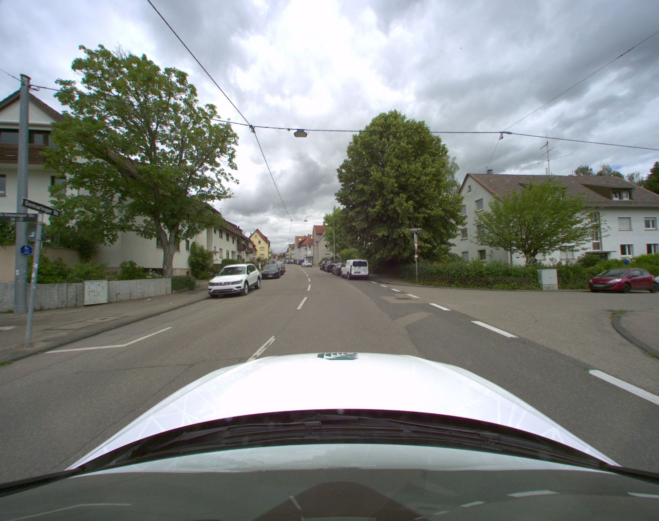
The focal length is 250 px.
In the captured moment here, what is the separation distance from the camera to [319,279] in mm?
21246

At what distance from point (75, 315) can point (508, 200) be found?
89.0 ft

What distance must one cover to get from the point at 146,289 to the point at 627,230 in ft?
137

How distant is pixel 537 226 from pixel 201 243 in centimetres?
3045

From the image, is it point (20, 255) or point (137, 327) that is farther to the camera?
point (20, 255)

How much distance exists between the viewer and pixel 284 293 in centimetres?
1269

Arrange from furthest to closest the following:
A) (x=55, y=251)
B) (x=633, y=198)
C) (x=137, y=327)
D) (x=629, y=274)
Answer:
(x=633, y=198), (x=629, y=274), (x=55, y=251), (x=137, y=327)

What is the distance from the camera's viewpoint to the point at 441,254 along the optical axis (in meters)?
19.8

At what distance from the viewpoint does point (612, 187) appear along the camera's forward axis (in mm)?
25661

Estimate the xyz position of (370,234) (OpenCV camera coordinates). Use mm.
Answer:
(3230, -2125, 21818)

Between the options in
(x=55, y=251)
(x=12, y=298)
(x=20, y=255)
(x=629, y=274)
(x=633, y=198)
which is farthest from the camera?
(x=633, y=198)

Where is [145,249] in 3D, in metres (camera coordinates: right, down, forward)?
(-13.69, -0.68, 17.86)

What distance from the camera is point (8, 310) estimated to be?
10097 millimetres

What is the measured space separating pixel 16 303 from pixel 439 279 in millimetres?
22041

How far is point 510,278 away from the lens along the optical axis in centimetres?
1652

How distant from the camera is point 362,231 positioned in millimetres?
22048

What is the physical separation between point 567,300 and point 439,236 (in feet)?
35.6

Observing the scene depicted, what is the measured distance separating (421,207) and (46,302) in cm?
2498

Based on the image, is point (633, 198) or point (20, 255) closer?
point (20, 255)

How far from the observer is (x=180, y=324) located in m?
7.12

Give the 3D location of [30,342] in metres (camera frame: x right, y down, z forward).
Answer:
(-6.80, 1.84, 5.53)

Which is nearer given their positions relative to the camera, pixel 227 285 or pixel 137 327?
pixel 137 327

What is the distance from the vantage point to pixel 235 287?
1234 cm
